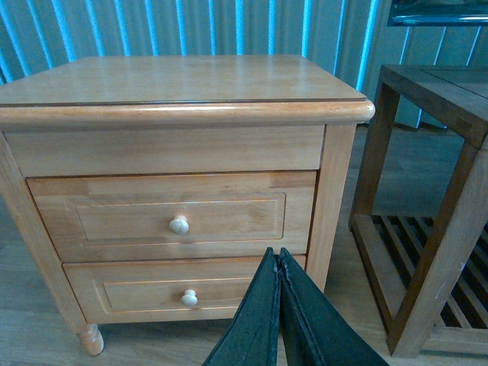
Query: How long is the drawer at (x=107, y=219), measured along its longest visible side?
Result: Roughly 376 millimeters at its longest.
